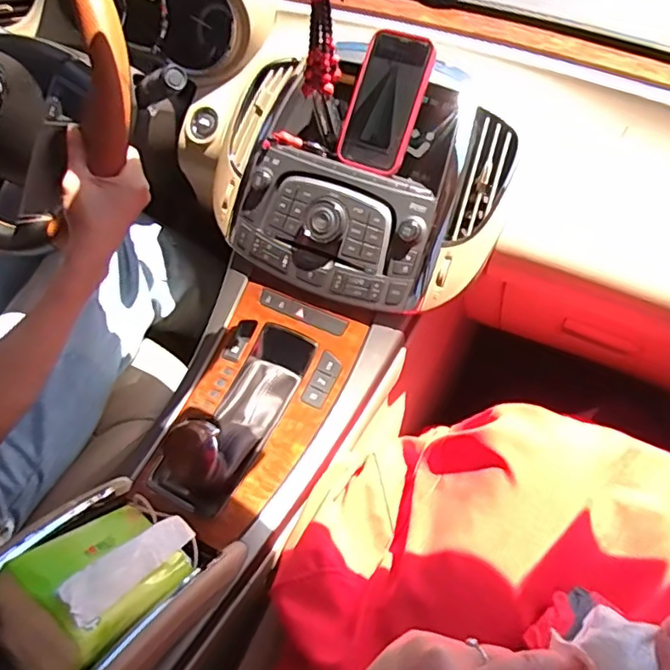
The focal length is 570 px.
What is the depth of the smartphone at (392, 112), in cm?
66.1
